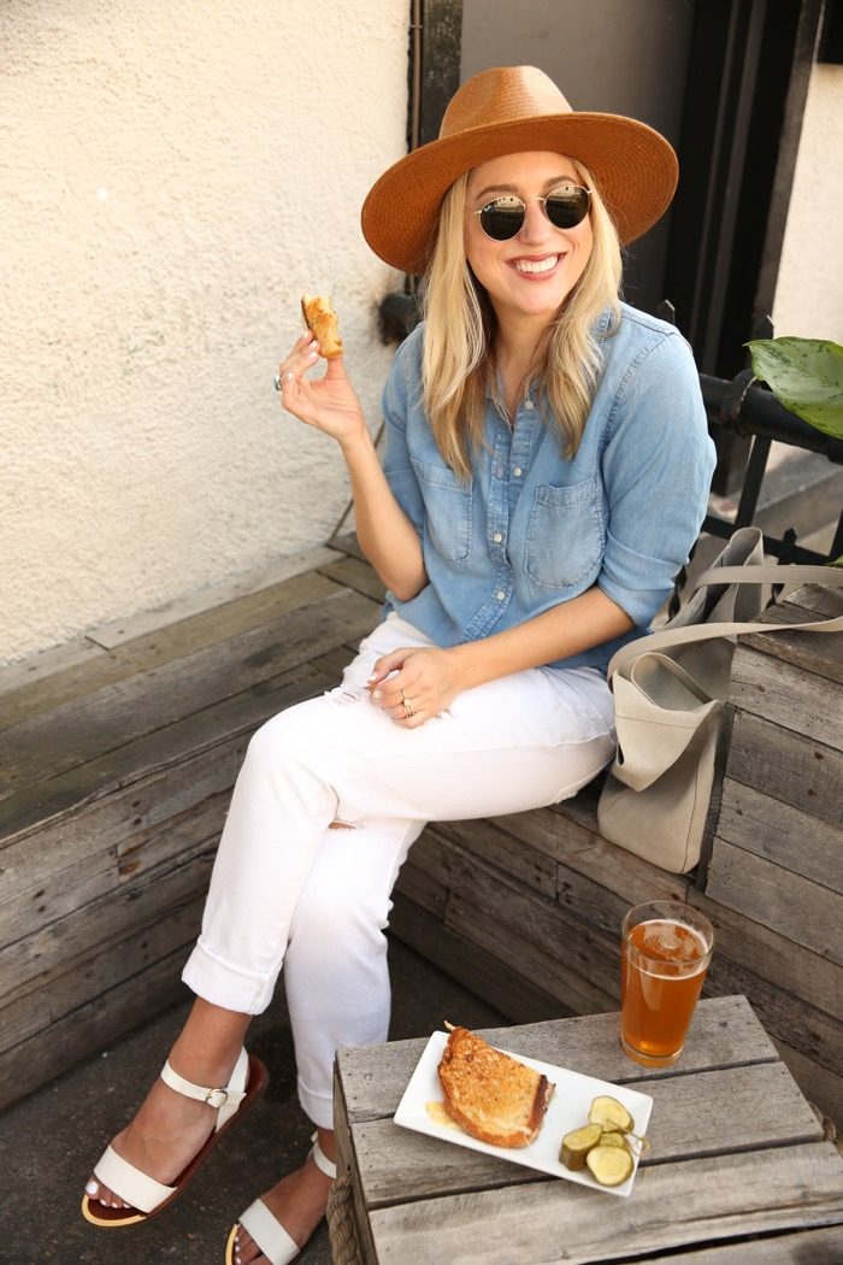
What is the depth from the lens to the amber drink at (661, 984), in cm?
150.3
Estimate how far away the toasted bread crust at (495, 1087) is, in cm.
139.3
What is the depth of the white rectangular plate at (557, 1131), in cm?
139.9
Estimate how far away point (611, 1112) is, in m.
1.379
